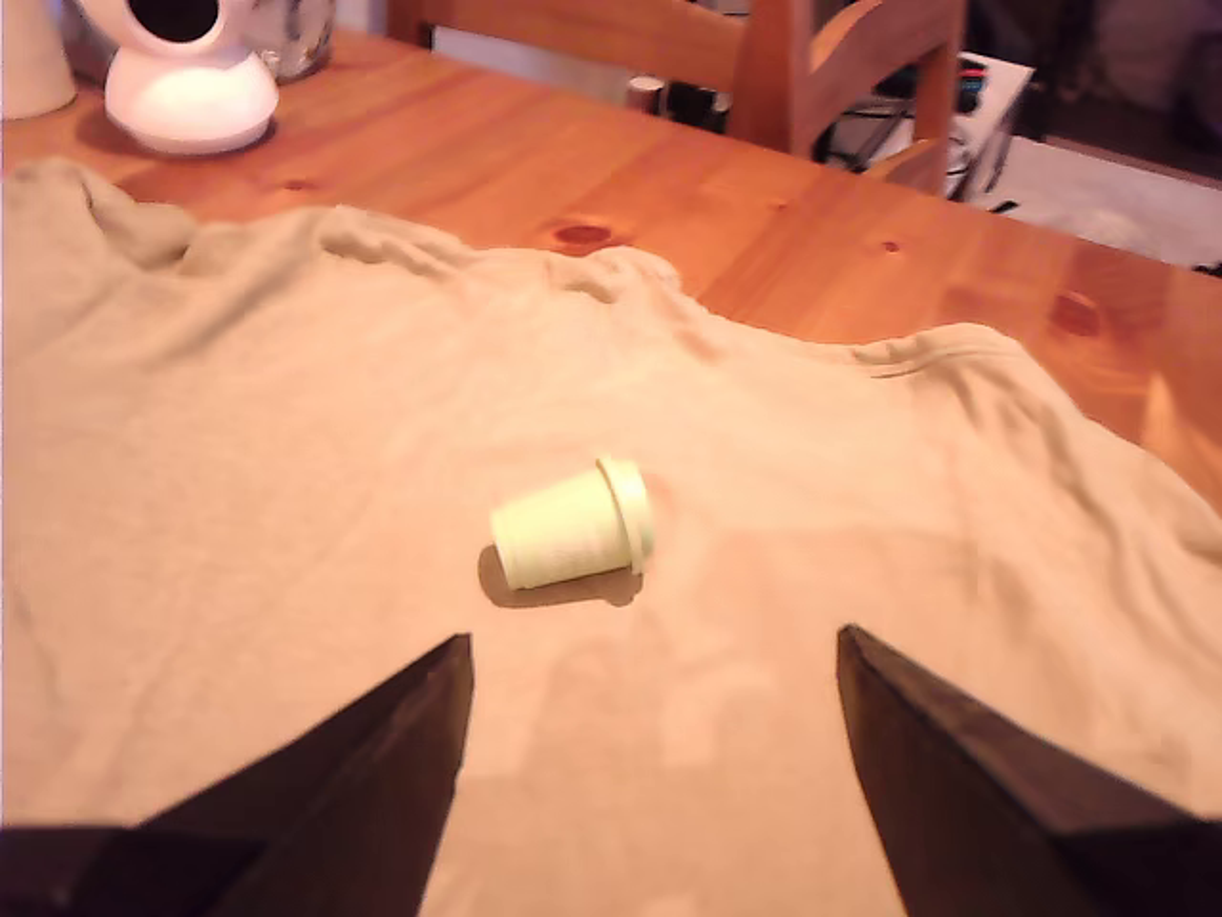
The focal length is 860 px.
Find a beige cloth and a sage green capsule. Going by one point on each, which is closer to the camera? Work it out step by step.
Beige cloth: at (287, 480), depth ≈ 27.2 cm
Sage green capsule: at (573, 533), depth ≈ 23.8 cm
Comparison: 23.8 < 27.2
Closer to the camera: sage green capsule
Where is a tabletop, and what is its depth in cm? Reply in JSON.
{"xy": [764, 191], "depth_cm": 45.9}
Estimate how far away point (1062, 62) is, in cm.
264.4
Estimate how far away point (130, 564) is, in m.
0.243
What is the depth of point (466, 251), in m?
0.358
